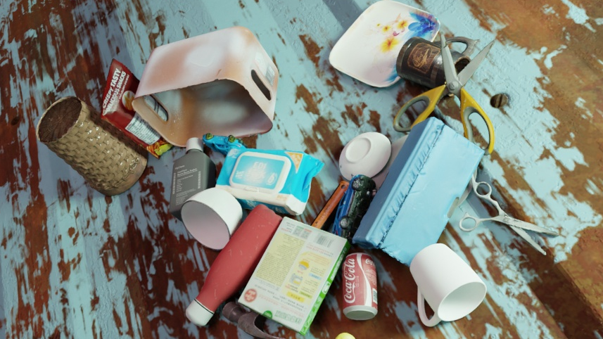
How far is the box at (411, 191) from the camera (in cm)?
104.6
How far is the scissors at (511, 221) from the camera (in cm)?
98.7
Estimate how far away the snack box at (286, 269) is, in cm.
106.6
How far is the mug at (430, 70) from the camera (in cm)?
115.2
